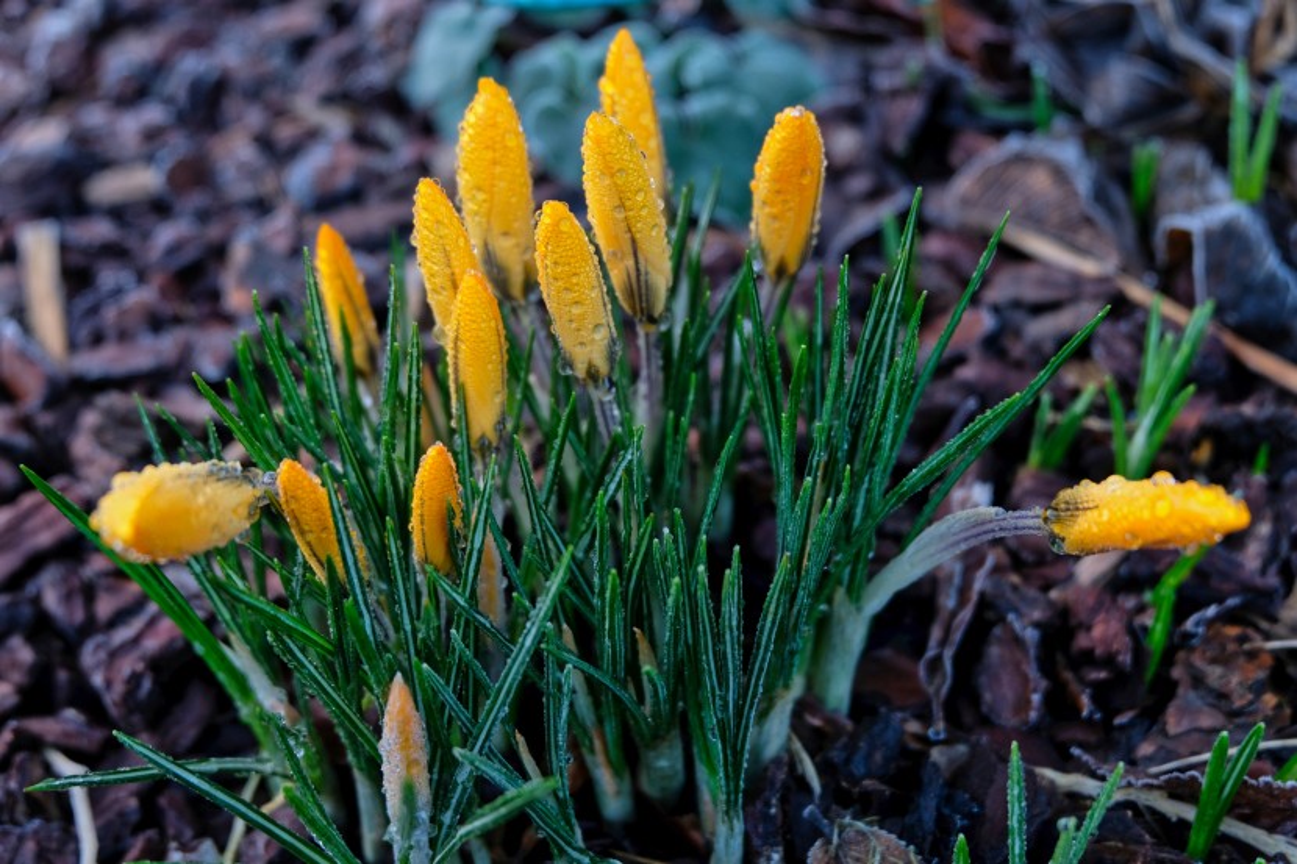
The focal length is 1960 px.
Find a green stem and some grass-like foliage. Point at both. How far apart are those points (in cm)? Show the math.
Green stem: at (899, 578), depth ≈ 32.0 cm
Grass-like foliage: at (1155, 391), depth ≈ 37.7 cm
Gap in the image plane ≈ 6.5 cm
Depth gap = 37.7 - 32.0 = 5.7 cm
Total distance = √(gap in the image plane² + depth gap²) = √(6.5² + 5.7²) = 8.6 cm
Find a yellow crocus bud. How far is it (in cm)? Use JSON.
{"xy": [497, 189], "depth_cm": 30.8}
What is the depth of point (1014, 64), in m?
0.518
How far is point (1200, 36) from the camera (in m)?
0.497
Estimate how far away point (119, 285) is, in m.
0.487
